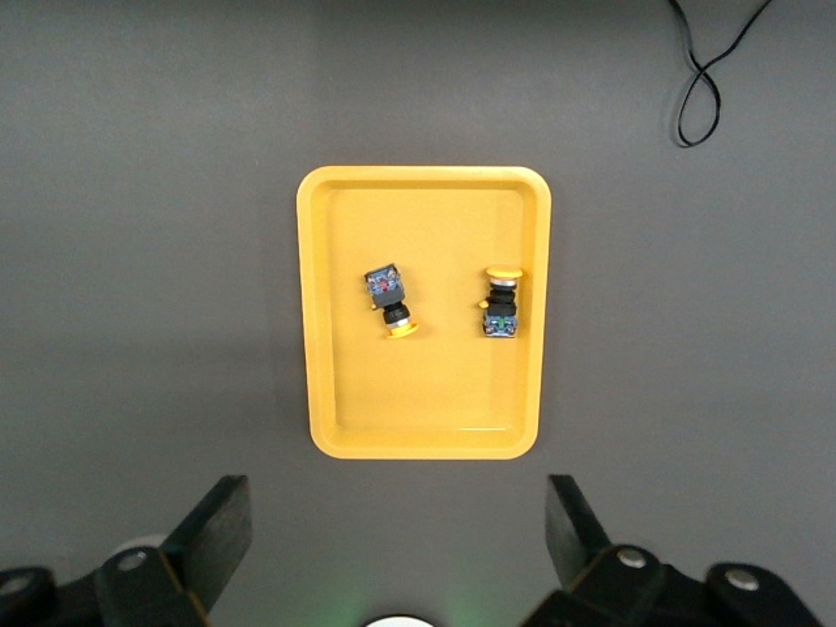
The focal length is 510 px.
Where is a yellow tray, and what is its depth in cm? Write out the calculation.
Position in the image: (442, 392)
Edges: (424, 167), (424, 457)
Span in pixels = 457 - 167 = 290 px
True span ≈ 33.2 cm
Distance from the camera = focal length × true span / span in pixels = 510 × 33.2 / 290 = 58.4 cm
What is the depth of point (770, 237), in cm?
55.7
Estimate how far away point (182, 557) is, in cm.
11.4
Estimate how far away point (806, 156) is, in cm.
53.6
